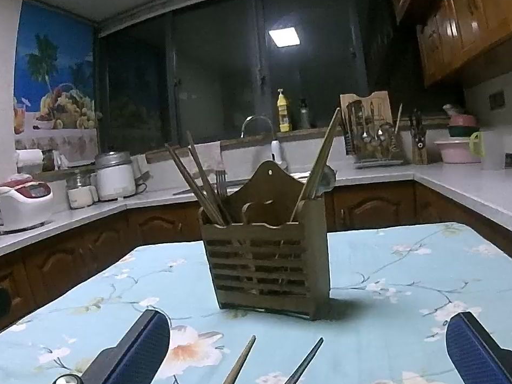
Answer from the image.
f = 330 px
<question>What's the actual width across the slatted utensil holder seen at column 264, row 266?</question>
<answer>roughly 15.7 centimetres</answer>
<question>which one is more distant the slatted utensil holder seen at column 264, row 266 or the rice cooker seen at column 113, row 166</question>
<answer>the rice cooker</answer>
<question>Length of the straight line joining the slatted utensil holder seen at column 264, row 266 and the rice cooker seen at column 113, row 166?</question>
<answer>roughly 183.0 centimetres</answer>
